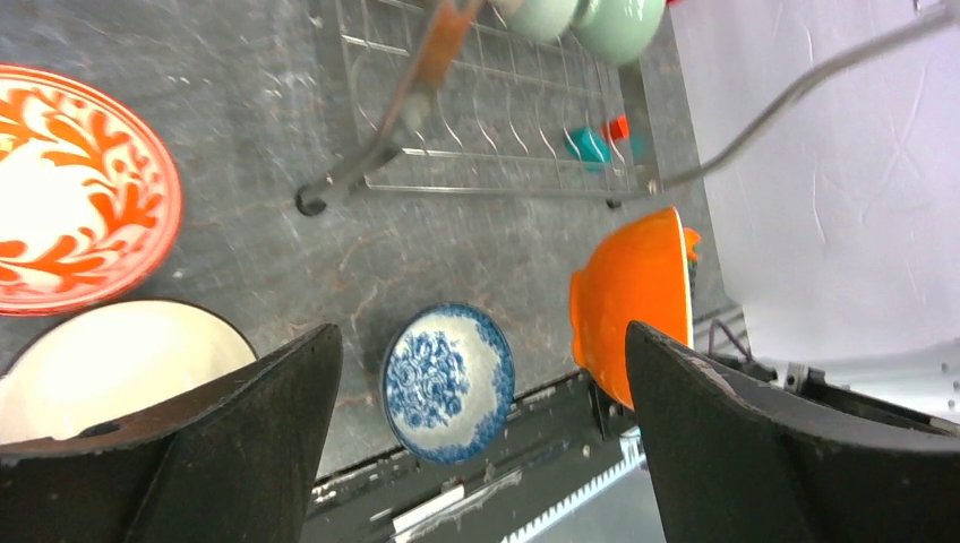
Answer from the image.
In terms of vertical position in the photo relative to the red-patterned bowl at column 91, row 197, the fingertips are further down.
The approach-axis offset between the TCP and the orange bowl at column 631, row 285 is 6 cm.
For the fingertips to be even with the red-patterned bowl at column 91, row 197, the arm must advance 12 cm.
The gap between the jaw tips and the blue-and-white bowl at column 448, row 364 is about 28 cm.
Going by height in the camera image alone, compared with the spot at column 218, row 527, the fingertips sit higher.
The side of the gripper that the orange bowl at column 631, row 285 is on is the right.
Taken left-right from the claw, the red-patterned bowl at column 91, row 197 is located 22 cm left.
